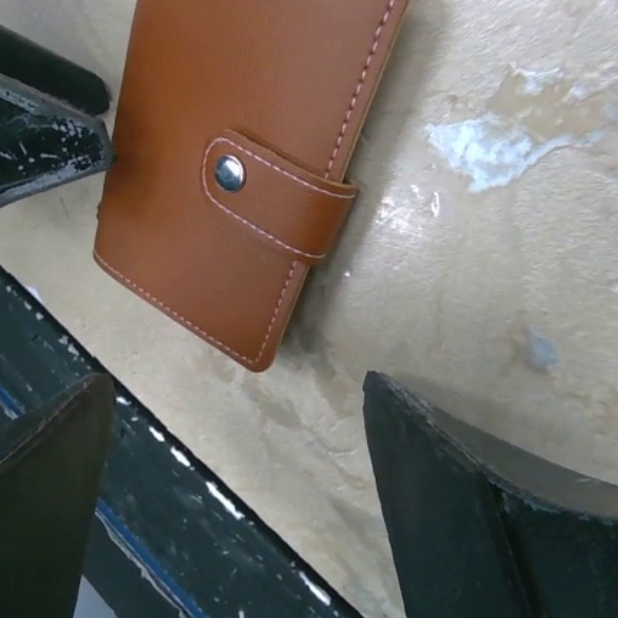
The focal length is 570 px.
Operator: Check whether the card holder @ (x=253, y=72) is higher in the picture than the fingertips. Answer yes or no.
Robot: Yes.
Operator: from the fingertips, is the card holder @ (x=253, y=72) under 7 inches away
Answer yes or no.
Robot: Yes.
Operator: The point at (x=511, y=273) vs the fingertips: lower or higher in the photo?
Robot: Higher.
